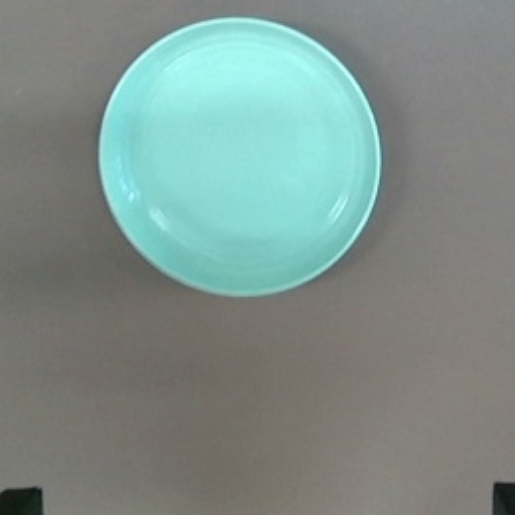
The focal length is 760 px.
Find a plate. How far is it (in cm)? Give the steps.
Pixel: (238, 130)
Endpoints: (99, 157), (380, 157)
Size in the image = 380 - 99 = 281 px
True size ~ 19.7 cm
Depth = focal length * true size / size in the image = 760 * 19.7 / 281 = 53.3 cm
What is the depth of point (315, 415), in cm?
61.4
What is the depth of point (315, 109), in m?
0.543
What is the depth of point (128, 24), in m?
0.535
